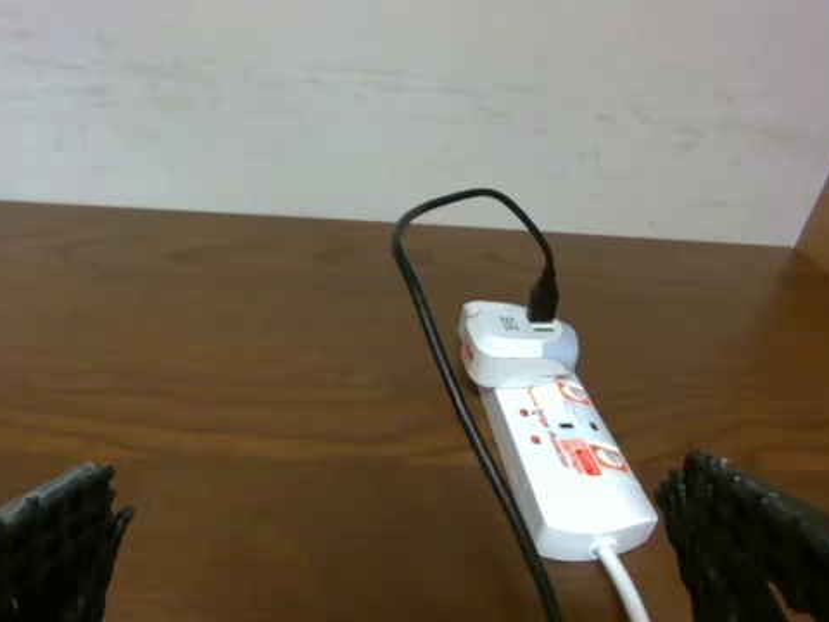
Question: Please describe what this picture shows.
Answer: A white power strip lies on a brown wooden surface with a white adapter plugged into it and a black cable connected to the adapter, while dark gripper fingers appear at the lower edges.

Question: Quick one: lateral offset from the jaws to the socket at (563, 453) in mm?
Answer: right: 100 mm

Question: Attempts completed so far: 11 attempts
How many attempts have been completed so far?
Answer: So far, 11 attempts have been completed.

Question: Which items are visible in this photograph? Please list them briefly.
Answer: Power strip, white adapter, black cable, wooden table, gripper fingers

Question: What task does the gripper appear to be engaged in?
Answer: Possibly plugging in or unplugging a cable

